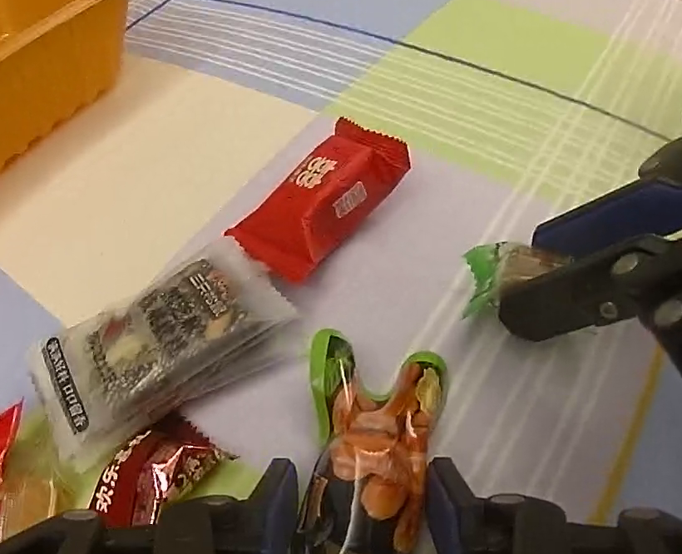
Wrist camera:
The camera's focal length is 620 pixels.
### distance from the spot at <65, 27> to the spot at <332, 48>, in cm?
around 13.9 cm

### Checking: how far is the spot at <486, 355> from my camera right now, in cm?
around 19.2 cm

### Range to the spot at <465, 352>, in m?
around 0.194 m

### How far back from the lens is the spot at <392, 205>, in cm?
around 23.8 cm

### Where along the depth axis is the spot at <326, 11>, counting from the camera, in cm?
around 34.6 cm

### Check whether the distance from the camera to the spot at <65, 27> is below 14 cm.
no

